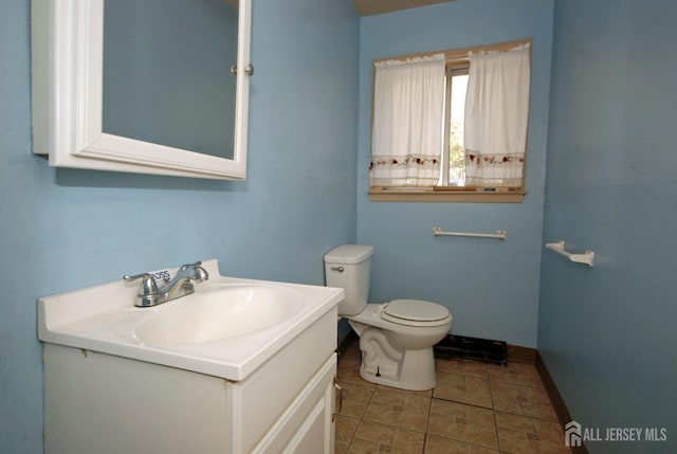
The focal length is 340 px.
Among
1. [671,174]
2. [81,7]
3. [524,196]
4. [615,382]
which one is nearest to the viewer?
[81,7]

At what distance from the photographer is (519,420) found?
1.68m

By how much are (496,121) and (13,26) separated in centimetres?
231

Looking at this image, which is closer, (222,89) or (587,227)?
(222,89)

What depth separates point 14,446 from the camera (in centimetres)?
65

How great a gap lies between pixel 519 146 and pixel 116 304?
90.4 inches

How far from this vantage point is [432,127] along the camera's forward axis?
2354 mm

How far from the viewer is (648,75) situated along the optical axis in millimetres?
1028

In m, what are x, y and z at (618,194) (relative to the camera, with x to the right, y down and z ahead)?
(0.98, -0.12, 1.19)

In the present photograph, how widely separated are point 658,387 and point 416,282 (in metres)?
1.60

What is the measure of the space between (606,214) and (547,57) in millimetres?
1391

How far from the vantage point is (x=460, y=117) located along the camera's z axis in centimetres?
239

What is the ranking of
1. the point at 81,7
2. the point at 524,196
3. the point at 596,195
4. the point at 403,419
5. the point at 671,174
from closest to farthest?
the point at 81,7 < the point at 671,174 < the point at 596,195 < the point at 403,419 < the point at 524,196

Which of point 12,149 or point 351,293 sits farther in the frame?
point 351,293

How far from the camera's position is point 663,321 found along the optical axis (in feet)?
2.93

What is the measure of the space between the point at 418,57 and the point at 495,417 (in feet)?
7.43

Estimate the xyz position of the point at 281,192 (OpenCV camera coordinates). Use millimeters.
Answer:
(-257, -158, 1534)

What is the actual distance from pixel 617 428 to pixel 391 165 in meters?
1.83

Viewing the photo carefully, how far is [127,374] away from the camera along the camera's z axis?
614mm

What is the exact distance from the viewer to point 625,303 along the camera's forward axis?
3.59 ft

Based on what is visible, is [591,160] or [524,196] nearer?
[591,160]

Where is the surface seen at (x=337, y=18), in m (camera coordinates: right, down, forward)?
(0.00, -1.30, 2.11)

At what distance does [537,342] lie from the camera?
2.22 metres
